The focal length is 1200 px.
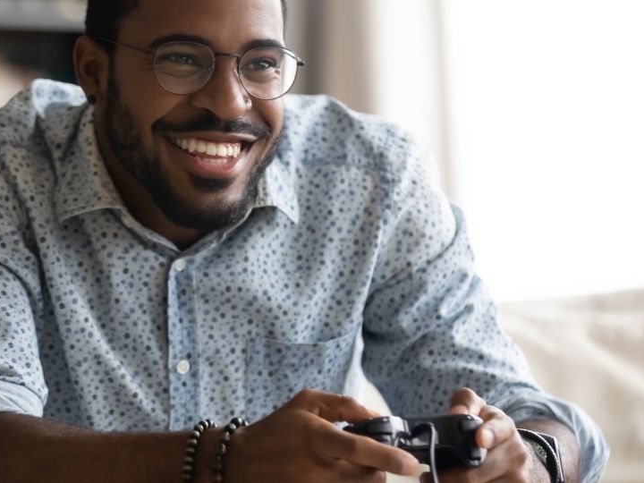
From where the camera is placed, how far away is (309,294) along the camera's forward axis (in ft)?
4.84

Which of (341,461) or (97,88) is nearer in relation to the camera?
(341,461)

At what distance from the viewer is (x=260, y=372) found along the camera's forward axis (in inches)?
58.6

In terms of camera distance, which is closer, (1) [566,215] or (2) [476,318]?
(2) [476,318]

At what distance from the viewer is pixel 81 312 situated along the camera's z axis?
1.39 metres

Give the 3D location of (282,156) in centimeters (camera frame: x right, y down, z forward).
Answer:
(-5, -11, 153)

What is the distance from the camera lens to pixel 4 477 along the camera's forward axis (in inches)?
43.6

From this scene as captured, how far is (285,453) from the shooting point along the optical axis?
1.01 m

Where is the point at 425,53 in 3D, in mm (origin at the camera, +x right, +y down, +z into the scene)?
(283, -518, 3340)

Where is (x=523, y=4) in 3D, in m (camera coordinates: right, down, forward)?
(0.49, -0.57, 2.94)

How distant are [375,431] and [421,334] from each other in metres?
0.48

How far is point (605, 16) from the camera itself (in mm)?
2664

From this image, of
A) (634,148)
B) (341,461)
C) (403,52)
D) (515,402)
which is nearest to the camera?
(341,461)

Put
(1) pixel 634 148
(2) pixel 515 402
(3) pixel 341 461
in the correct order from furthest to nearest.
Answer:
1. (1) pixel 634 148
2. (2) pixel 515 402
3. (3) pixel 341 461

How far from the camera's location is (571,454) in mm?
1355

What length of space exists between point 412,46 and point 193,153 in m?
2.06

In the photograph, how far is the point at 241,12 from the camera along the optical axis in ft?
4.46

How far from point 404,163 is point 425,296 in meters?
0.18

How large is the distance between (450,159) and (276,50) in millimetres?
1881

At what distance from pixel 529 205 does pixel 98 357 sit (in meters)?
1.74

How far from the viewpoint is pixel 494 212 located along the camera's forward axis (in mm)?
3058

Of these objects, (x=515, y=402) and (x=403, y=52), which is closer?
(x=515, y=402)

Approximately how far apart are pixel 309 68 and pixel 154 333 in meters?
2.55
